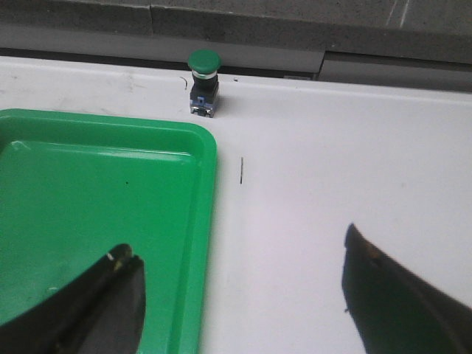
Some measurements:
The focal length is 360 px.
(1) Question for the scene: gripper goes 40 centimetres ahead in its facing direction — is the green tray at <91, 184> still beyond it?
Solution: Nope
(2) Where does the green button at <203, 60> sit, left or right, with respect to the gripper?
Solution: Left
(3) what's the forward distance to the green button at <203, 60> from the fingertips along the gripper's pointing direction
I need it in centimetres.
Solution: 33.3 centimetres
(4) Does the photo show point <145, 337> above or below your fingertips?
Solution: Below
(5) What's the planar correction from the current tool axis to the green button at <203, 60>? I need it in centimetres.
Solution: Left 4.0 centimetres; up 4.0 centimetres
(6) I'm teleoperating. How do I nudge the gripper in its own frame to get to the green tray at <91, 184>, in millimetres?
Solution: Left 158 millimetres; down 82 millimetres; forward 261 millimetres
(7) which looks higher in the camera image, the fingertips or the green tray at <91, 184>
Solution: The green tray at <91, 184>
